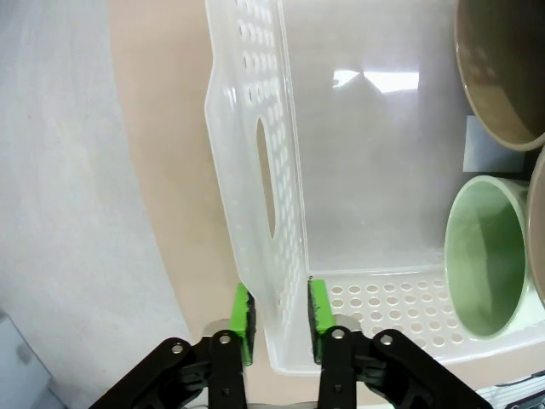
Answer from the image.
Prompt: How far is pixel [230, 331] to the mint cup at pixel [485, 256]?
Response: 165 mm

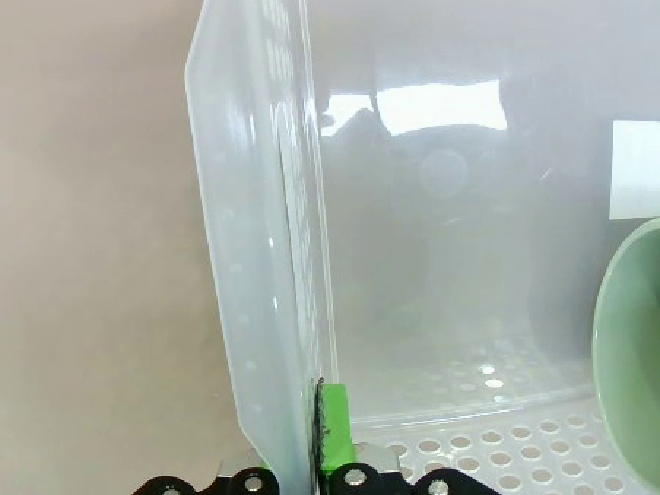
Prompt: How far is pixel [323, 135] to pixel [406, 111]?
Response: 31 mm

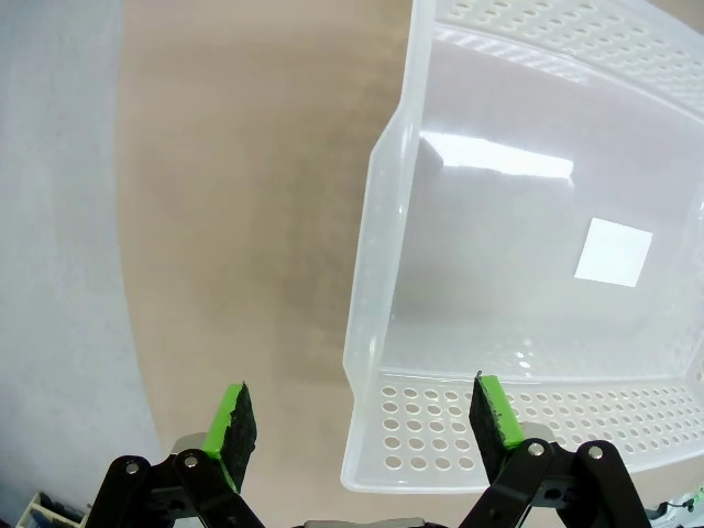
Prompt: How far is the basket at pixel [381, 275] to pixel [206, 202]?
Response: 111 mm

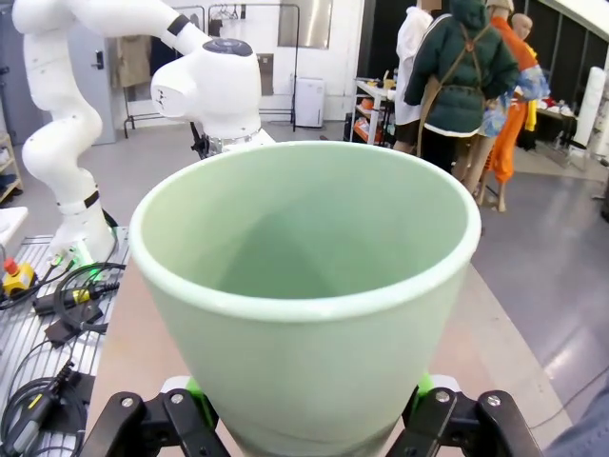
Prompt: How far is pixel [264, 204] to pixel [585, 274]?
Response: 2835 mm

